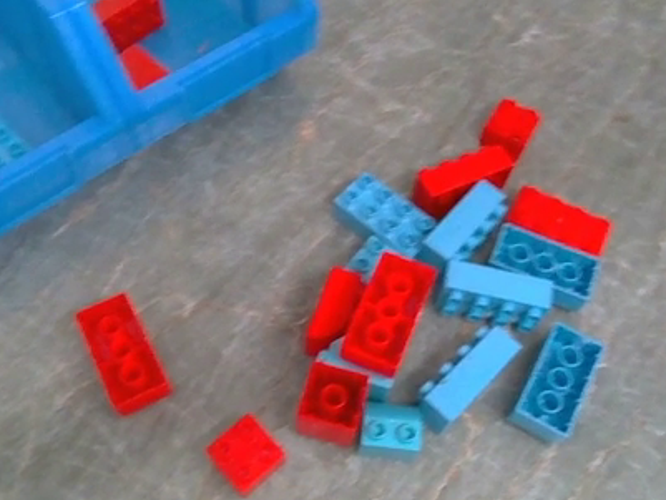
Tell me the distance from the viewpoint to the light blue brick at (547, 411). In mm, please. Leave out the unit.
365

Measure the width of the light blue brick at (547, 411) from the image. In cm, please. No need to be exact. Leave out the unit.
3

